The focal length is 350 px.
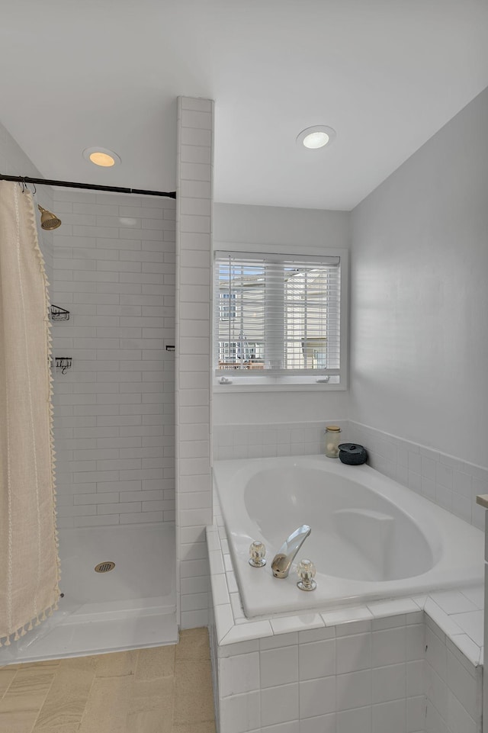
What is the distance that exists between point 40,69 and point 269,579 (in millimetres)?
2106

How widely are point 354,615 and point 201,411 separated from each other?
91 cm

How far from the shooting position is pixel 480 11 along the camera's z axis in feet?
3.81

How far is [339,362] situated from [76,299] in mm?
1950

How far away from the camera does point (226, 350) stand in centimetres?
257

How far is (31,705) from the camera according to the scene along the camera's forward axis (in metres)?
1.25

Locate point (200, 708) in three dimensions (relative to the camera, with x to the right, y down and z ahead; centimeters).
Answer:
(-15, 120, 124)

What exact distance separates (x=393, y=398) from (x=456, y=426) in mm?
507

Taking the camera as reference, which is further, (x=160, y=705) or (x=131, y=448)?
(x=131, y=448)

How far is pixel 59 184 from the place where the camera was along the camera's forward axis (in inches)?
60.1

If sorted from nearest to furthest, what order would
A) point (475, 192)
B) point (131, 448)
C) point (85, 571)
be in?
point (475, 192) < point (85, 571) < point (131, 448)

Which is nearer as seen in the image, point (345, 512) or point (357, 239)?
point (345, 512)

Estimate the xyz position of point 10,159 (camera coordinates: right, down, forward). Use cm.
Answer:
(-120, -107, 183)

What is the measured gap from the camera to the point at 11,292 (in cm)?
135

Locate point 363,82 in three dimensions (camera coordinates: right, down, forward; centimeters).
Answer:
(49, -117, 146)

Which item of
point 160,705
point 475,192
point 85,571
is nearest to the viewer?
point 160,705

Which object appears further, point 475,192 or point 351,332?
point 351,332

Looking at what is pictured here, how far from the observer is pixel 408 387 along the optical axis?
79.6 inches

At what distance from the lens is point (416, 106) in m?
1.60

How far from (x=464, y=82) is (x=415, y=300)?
95cm

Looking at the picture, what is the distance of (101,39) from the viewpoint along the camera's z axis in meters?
1.26

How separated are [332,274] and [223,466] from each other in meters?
1.64

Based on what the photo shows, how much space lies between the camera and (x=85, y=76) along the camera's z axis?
1.43 m
